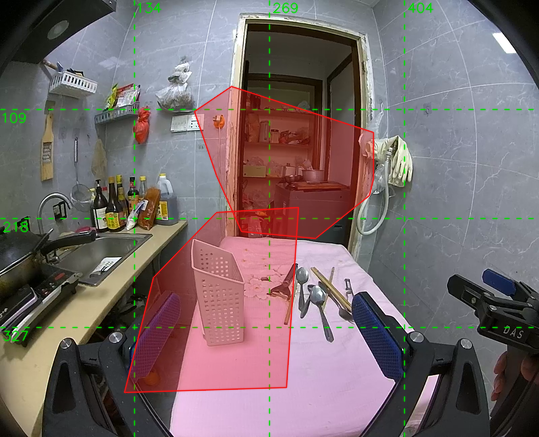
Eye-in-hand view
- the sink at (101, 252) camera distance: 736 mm.
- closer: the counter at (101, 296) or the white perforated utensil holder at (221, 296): The white perforated utensil holder.
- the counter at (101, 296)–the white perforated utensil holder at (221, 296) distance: 361 mm.
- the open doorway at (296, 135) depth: 2109 mm.
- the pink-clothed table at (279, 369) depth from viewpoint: 285 mm.
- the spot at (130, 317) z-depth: 763 mm.
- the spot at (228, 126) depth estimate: 883 mm.
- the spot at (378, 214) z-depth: 1042 mm.
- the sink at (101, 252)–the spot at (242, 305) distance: 841 mm.
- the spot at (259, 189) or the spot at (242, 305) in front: The spot at (242, 305).
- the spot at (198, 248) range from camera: 369 mm.
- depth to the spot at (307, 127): 2116 mm.
